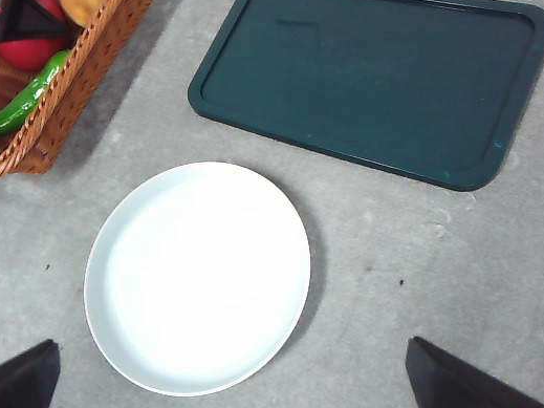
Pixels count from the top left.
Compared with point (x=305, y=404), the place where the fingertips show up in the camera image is higher.
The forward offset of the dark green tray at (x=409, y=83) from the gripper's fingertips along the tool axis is 30.0 centimetres.
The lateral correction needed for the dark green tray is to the right.
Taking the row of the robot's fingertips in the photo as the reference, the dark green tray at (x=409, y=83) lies above it.
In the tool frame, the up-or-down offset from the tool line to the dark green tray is 5.1 centimetres up.
